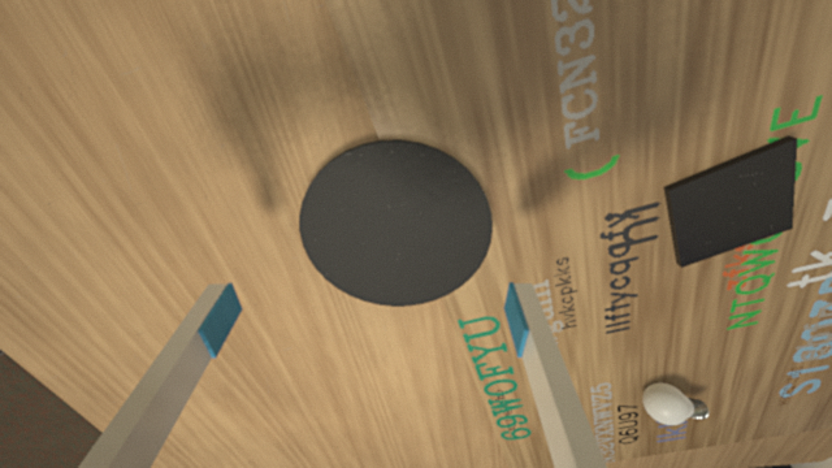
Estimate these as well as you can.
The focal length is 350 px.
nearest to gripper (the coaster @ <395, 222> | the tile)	coaster
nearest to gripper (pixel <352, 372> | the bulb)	pixel <352, 372>
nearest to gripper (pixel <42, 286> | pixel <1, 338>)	pixel <42, 286>
